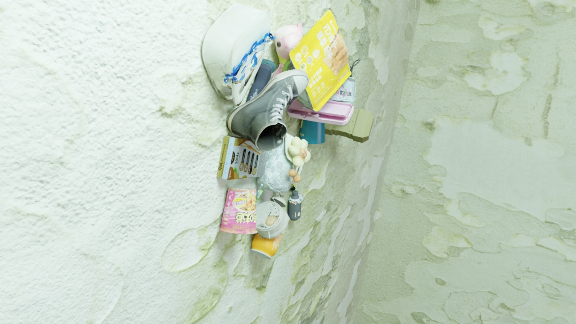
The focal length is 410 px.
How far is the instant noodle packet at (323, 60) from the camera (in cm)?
107.8
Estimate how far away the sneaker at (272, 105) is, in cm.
97.7
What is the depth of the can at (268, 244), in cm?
125.2
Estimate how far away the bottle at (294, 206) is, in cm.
143.9
